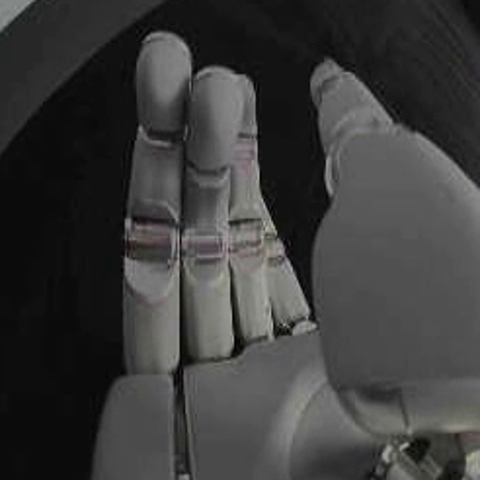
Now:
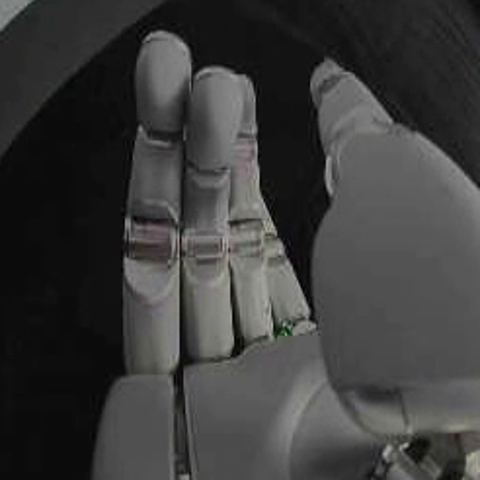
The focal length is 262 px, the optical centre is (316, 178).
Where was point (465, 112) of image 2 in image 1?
[457, 112]
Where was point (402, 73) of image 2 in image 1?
[394, 75]
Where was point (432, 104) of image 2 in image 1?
[424, 106]
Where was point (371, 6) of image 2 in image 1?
[362, 9]
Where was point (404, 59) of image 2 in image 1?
[396, 61]
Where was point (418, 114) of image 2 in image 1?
[410, 116]
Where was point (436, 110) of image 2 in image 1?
[428, 111]
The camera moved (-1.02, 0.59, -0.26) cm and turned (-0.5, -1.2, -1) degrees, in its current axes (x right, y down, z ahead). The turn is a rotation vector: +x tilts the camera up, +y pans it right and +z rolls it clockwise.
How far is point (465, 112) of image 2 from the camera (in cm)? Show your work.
In image 1: (457, 112)
Lens distortion: too large to triangulate
Depth by eye ≈ 148.0 cm
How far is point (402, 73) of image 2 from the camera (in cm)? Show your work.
In image 1: (394, 75)
Lens distortion: too large to triangulate
Depth by eye ≈ 117.9 cm
